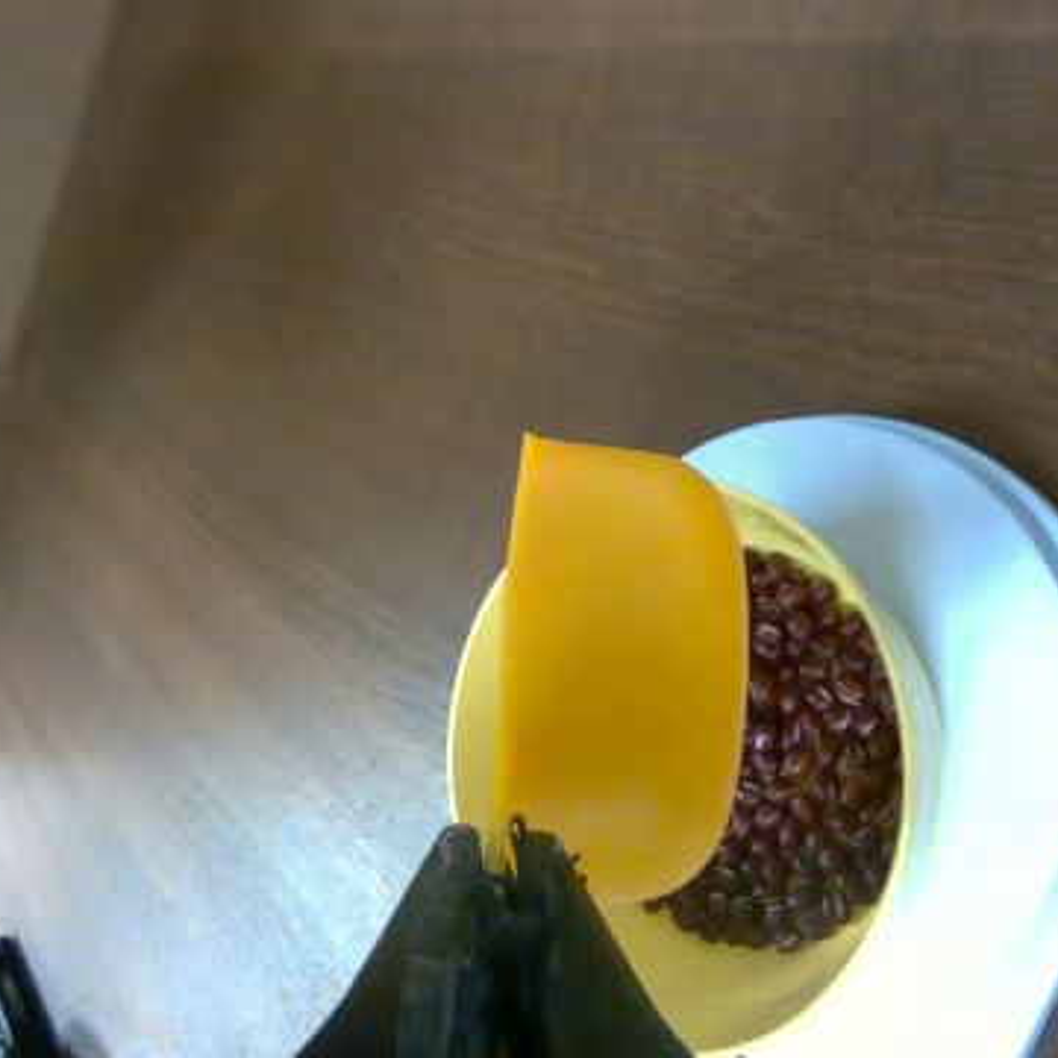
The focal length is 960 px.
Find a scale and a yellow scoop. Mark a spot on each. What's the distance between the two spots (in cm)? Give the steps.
Scale: at (971, 559), depth ≈ 20.7 cm
Yellow scoop: at (624, 577), depth ≈ 12.3 cm
Offset in the image plane ≈ 8.6 cm
Depth offset = 20.7 - 12.3 = 8.4 cm
Straight-line distance = √(offset in the image plane² + depth offset²) = √(8.6² + 8.4²) = 12.0 cm
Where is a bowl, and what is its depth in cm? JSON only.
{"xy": [736, 997], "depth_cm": 20.6}
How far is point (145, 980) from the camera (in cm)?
49.6
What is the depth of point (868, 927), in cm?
19.8
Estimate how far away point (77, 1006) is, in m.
0.543
